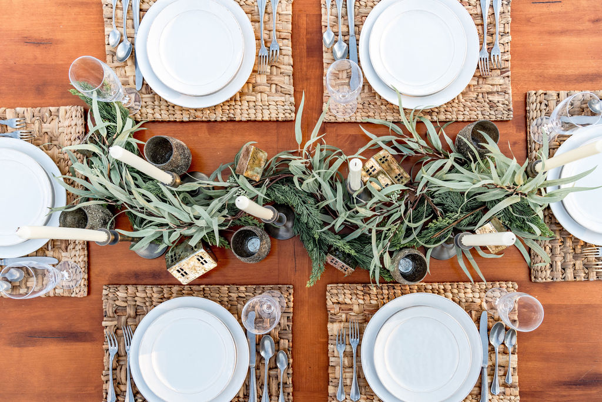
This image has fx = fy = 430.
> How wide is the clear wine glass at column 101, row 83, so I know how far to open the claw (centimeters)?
Best guess: 8.0 centimeters.
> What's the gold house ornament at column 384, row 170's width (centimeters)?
Around 8.9 centimeters across.
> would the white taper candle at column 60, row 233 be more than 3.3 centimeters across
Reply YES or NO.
NO.
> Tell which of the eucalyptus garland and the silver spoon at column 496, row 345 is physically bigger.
bigger is the eucalyptus garland
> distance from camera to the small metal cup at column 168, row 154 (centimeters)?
Estimated at 100.3 centimeters.
